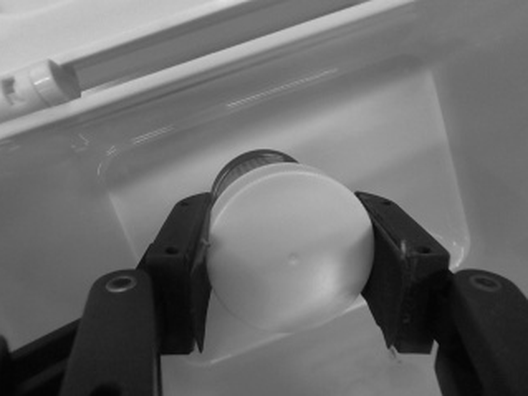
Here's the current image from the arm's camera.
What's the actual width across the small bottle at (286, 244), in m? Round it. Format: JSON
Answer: {"value_m": 0.04}
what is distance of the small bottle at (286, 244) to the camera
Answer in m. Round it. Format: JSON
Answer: {"value_m": 0.09}
